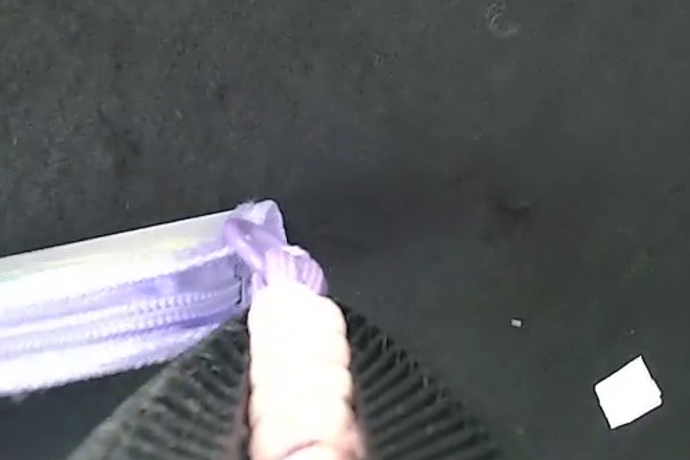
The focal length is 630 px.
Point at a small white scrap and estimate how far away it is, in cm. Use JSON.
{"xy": [629, 392], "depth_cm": 26.3}
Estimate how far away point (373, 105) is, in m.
0.237
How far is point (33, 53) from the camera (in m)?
0.226
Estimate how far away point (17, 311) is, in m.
0.173
